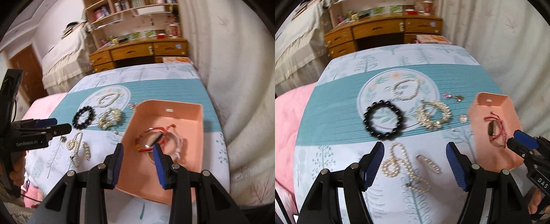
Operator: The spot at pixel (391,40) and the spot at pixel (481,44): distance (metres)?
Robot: Approximately 0.798 metres.
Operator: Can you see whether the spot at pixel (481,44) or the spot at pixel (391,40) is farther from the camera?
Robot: My answer is the spot at pixel (391,40).
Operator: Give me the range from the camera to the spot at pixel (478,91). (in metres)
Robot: Roughly 0.283 metres.
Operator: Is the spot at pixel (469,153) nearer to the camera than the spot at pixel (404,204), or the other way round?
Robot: The closer one is the spot at pixel (404,204).
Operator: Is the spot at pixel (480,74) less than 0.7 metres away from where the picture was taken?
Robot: Yes.
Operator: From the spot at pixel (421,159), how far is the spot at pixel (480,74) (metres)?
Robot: approx 0.355 metres
